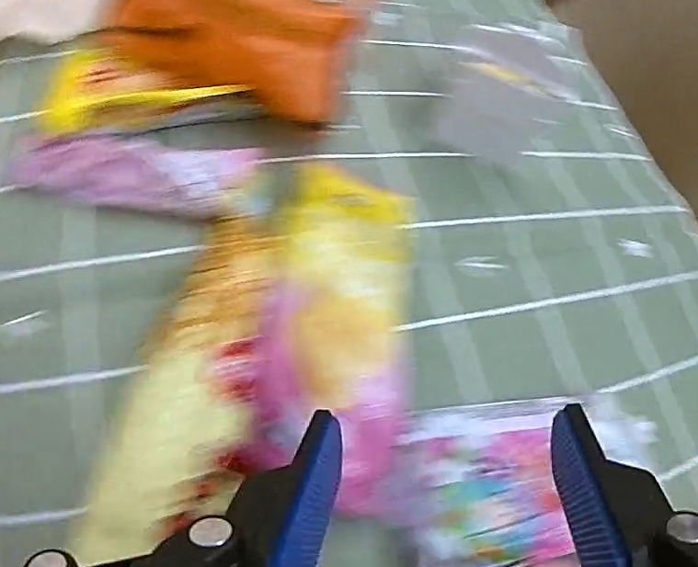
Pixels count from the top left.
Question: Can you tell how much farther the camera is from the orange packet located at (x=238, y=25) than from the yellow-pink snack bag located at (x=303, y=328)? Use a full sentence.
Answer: From the camera, the orange packet located at (x=238, y=25) is more distant than the yellow-pink snack bag located at (x=303, y=328) by 3.5 cm.

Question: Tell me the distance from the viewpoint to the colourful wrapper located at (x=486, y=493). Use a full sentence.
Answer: From where the picture was taken, the colourful wrapper located at (x=486, y=493) is about 19.3 cm away.

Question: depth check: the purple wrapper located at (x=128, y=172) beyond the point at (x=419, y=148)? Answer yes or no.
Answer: No.

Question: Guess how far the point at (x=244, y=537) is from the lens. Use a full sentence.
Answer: Along the camera's viewing axis, the point at (x=244, y=537) is 7.9 cm out.

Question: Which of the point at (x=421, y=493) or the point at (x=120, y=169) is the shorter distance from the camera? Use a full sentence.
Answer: Of the point at (x=120, y=169) and the point at (x=421, y=493), the one nearer the lens is the point at (x=421, y=493).

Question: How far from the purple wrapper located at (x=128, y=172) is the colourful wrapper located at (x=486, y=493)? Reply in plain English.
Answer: Straight-line distance, the colourful wrapper located at (x=486, y=493) to the purple wrapper located at (x=128, y=172): 19.9 cm.

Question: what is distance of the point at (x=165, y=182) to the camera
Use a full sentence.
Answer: The distance between the lens and the point at (x=165, y=182) is 23.6 cm.

